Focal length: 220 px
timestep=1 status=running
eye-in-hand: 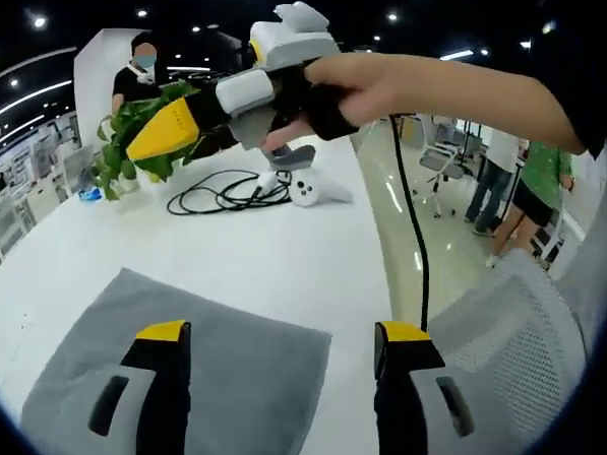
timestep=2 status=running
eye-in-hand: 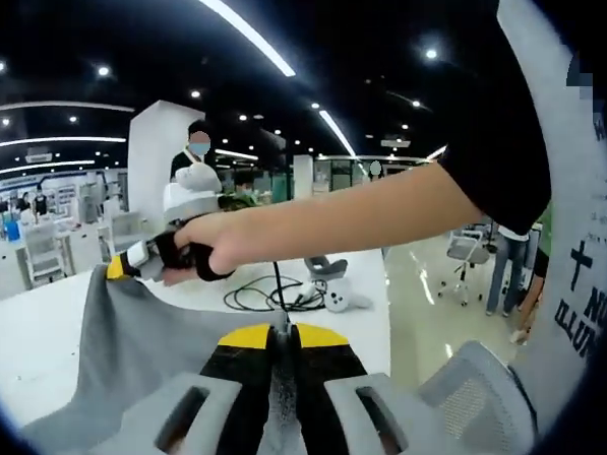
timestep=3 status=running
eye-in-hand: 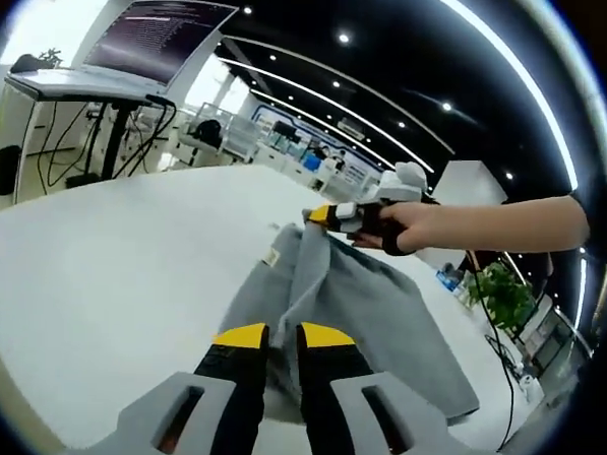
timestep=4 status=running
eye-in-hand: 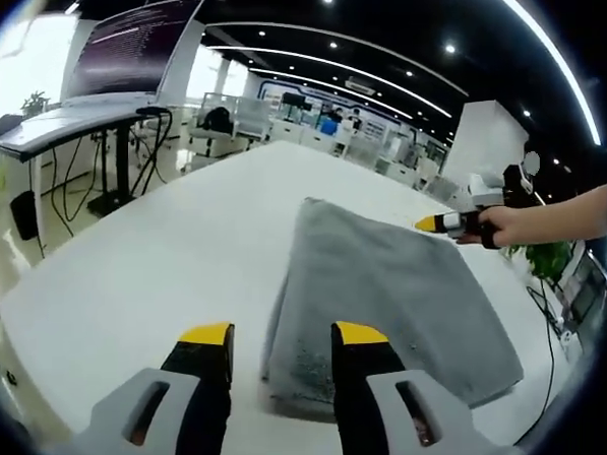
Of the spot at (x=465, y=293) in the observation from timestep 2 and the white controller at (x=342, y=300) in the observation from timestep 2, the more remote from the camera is the spot at (x=465, y=293) in the observation from timestep 2.
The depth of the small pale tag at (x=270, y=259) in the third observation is 0.265 metres.
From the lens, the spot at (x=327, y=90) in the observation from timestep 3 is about 4.414 metres away.
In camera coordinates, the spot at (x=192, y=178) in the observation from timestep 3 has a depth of 0.376 metres.
